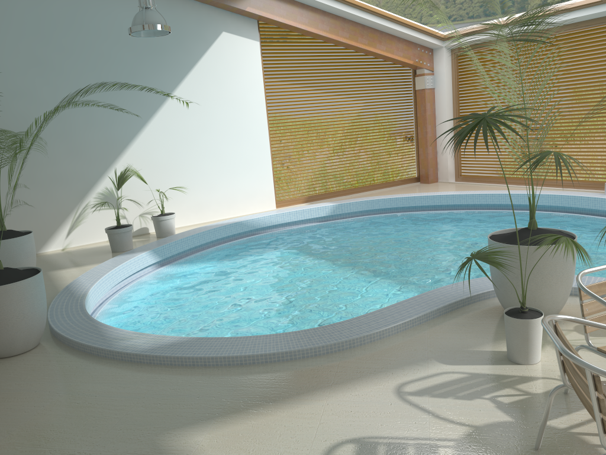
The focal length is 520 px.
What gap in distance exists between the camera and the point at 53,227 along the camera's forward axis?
27.8ft

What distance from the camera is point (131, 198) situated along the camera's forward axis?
909cm

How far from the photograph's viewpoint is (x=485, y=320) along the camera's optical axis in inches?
167

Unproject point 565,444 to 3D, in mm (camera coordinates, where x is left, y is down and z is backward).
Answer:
(-1325, 1092, -2648)

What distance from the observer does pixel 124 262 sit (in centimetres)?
704

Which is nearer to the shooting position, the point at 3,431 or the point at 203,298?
the point at 3,431

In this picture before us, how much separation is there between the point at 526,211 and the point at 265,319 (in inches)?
245

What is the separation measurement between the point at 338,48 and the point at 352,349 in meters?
9.01

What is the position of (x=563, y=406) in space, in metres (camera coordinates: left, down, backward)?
(-1.47, 1.01, -2.97)

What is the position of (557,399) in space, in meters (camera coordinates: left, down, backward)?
(-1.48, 1.00, -3.05)

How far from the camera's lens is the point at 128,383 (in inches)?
147

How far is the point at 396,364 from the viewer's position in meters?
3.65

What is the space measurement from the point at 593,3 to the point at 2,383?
32.6 ft

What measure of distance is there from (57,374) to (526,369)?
11.1 ft

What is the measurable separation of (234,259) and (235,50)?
4.17 metres

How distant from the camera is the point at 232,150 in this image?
32.8 feet

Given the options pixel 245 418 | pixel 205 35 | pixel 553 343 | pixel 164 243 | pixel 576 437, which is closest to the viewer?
pixel 576 437

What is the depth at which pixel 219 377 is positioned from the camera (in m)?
3.69

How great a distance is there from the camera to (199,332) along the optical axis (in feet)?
17.2

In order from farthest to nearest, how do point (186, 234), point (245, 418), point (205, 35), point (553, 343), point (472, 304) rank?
1. point (205, 35)
2. point (186, 234)
3. point (472, 304)
4. point (553, 343)
5. point (245, 418)

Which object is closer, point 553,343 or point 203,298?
point 553,343

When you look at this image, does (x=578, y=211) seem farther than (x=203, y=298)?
Yes

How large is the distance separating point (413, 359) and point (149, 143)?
6.88 metres
